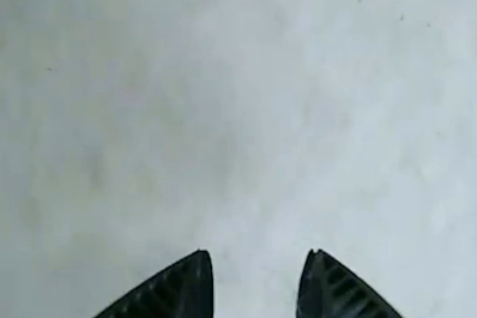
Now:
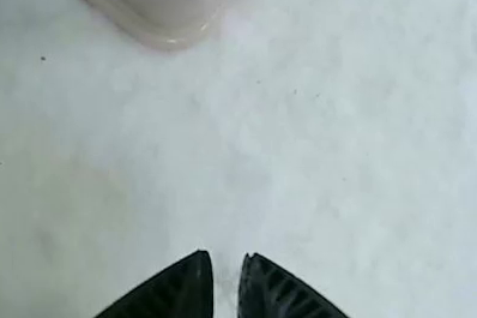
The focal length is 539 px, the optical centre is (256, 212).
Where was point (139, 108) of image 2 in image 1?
[214, 19]
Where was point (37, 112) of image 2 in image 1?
[97, 12]
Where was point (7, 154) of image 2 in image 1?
[60, 60]
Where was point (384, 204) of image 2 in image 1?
[476, 167]
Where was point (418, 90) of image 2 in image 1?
out of view
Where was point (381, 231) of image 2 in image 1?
[467, 197]
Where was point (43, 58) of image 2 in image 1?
out of view
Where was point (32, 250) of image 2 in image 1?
[80, 173]
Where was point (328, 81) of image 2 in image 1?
[445, 7]
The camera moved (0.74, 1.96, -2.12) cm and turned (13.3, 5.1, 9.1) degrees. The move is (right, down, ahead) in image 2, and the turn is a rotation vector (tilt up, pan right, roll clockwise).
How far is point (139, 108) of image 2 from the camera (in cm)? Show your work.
Match in image 1: (214, 19)
Lens distortion: small
With the camera's turn undone = (214, 19) rotated by (-13.3, -5.1, -9.1) degrees = (149, 162)
Parallax in y = 162 - 108 = 54 px
Pixels from centre = 162 - 212 = -50 px
Depth = (focal length * move down - pixels from centre * move ahead) / parallax = (539 * 1.96 - (-50) * (-2.12)) / 54 = (1056.44 - 106) / 54 = 950.44 / 54 = 17.6 cm
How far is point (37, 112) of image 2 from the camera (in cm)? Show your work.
Match in image 1: (97, 12)
Lens distortion: small
With the camera's turn undone = (97, 12) rotated by (-13.3, -5.1, -9.1) degrees = (33, 171)
Parallax in y = 171 - 112 = 59 px
Pixels from centre = 171 - 212 = -41 px
Depth = (focal length * move down - pixels from centre * move ahead) / parallax = (539 * 1.96 - (-41) * (-2.12)) / 59 = (1056.44 - 86.92) / 59 = 969.52 / 59 = 16.4 cm
